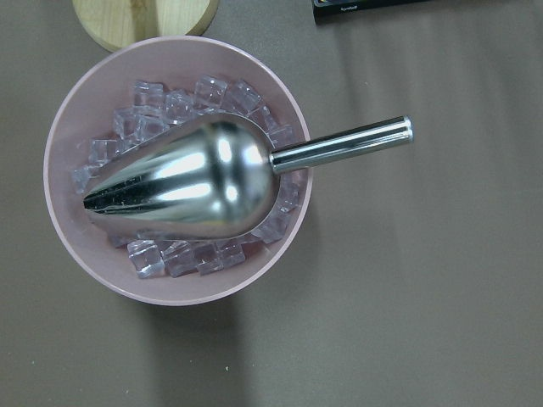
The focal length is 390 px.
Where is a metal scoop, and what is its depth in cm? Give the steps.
Pixel: (202, 181)
Edges: (248, 119), (248, 231)
Size in the image = 231 - 119 = 112 px
Actual size ≈ 8.0 cm
Distance = focal length × actual size / size in the image = 390 × 8.0 / 112 = 27.9 cm
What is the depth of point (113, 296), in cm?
38.1
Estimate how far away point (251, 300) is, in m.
0.38
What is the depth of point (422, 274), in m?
0.37
